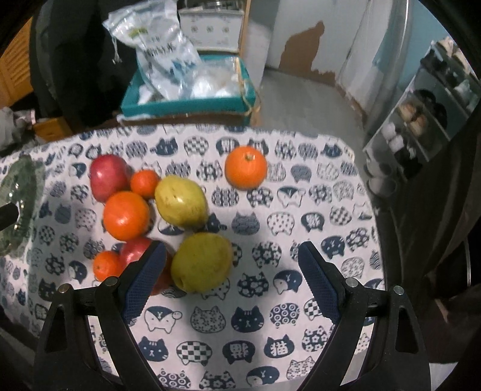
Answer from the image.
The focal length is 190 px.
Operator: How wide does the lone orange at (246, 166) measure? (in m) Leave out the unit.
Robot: 0.061
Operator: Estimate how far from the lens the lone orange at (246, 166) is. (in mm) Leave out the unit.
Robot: 248
